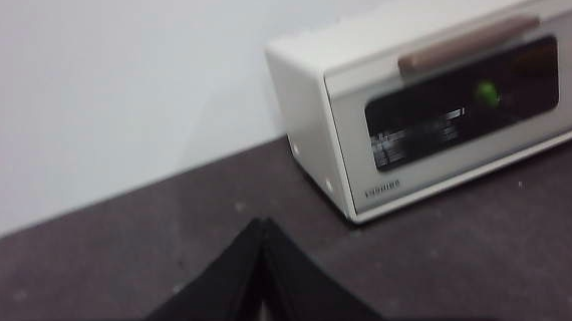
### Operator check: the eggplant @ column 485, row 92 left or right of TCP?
Right for the eggplant @ column 485, row 92.

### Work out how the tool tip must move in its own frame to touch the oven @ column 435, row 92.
It's 17.6cm to the right, 4.5cm down and 35.0cm forward in the gripper's frame.

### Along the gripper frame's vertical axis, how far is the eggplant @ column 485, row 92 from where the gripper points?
Move 4.9cm down.

